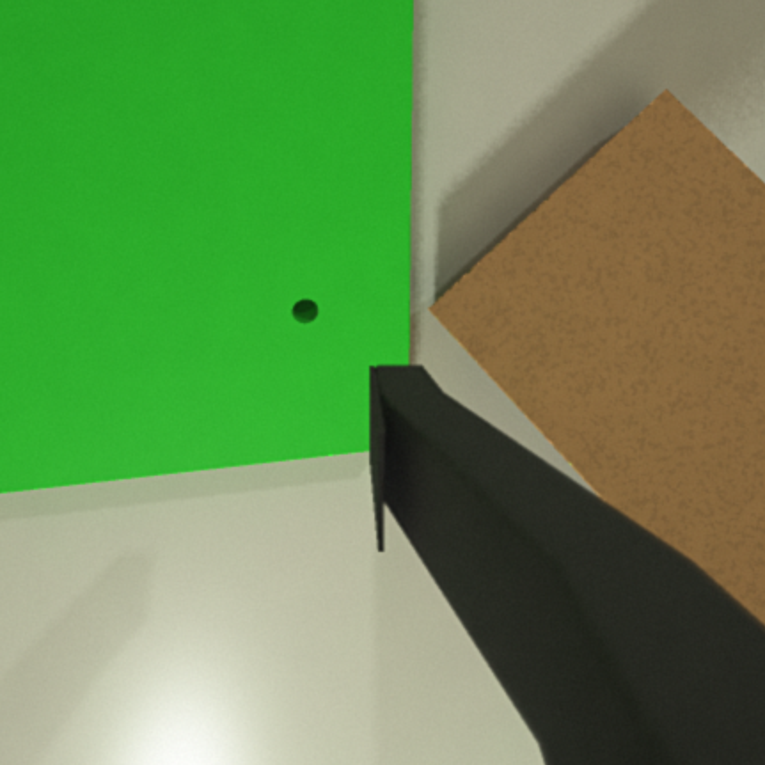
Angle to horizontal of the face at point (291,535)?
about 0°
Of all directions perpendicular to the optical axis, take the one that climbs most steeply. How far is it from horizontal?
about 30°
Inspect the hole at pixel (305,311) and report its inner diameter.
about 0.7 cm
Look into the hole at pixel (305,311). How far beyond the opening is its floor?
about 0.7 cm
